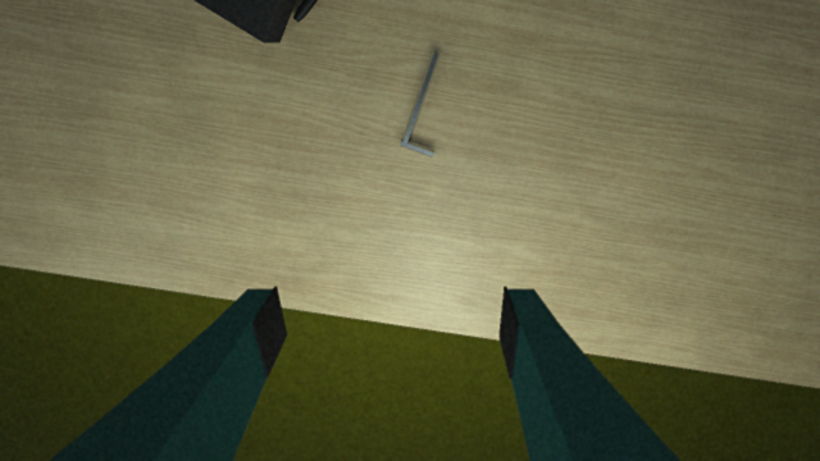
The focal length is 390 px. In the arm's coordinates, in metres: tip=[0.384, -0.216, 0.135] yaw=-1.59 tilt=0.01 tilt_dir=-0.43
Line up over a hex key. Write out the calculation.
Hex key: at (418, 109)
Spot straight below the gripper: (411, 132)
Offset right in the image ≈ 0.006 m
Offset up in the image ≈ 0.019 m
Image right, in the arm's axes = (cos(yaw), sin(yaw)) = (cos(-1.59), sin(-1.59)) = (-0.019, -1.000)
Image up, in the arm's axes = (-sin(yaw), cos(yaw)) = (1.000, -0.019)
Move = offset right × image right + offset up × image up = 0.006 × (-0.019, -1.000) + 0.019 × (1.000, -0.019) = (0.019, -0.006) m
New position = tip + move = (0.384, -0.216) + (0.019, -0.006) = (0.403, -0.222) m
Distance to move = √(0.019² + (-0.006)²) = 0.01992 m
Lined up already (within 0.02 m)? 0.01992 < 0.02, so yes
